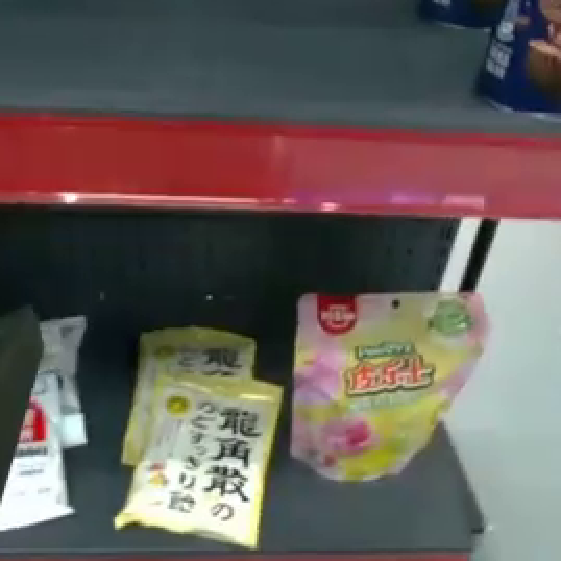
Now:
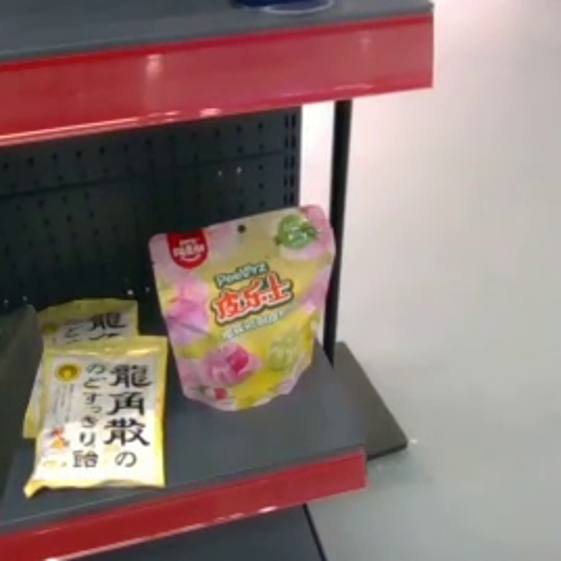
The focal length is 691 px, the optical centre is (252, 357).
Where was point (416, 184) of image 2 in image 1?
[538, 256]
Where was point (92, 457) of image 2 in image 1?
[189, 502]
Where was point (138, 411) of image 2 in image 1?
[242, 462]
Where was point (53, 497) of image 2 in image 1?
[141, 534]
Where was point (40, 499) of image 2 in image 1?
[128, 534]
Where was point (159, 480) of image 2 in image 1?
[252, 541]
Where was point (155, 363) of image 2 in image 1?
[266, 414]
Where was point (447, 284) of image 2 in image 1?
[554, 368]
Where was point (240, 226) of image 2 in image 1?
[395, 301]
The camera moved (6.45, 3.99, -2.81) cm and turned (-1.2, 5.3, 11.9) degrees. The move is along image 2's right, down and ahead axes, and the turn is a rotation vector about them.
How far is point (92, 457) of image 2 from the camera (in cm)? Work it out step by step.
In image 1: (189, 502)
Lens distortion: small
Without the rotation = (189, 502) rotated by (1.2, -5.3, -11.9) degrees = (155, 505)
Disparity in x = 155 − 92 = 63 px
Pixels from centre = 155 − 252 = -97 px
Depth = (focal length × move right − pixels from centre × move ahead) ÷ disparity = (691 × 6.45 − (-97) × (-2.81)) ÷ 63 = (4456.95 − 272.57) ÷ 63 = 4184.38 ÷ 63 = 66.4 cm
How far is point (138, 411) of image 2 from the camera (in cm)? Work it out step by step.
In image 1: (242, 462)
Lens distortion: small
Without the rotation = (242, 462) rotated by (1.2, -5.3, -11.9) degrees = (199, 454)
Disparity in x = 199 − 138 = 61 px
Pixels from centre = 199 − 252 = -53 px
Depth = (focal length × move right − pixels from centre × move ahead) ÷ disparity = (691 × 6.45 − (-53) × (-2.81)) ÷ 61 = (4456.95 − 148.93) ÷ 61 = 4308.02 ÷ 61 = 70.6 cm
